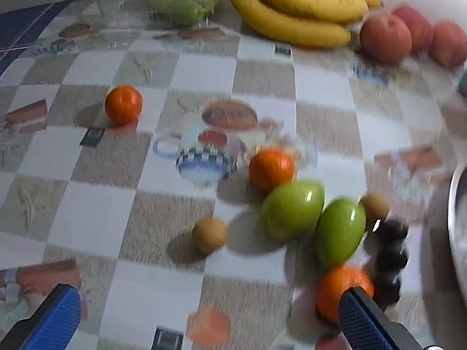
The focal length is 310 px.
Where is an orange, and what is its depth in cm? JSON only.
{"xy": [272, 166], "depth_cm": 22.9}
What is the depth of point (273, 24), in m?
0.337
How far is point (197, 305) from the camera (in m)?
0.209
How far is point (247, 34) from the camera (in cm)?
36.7
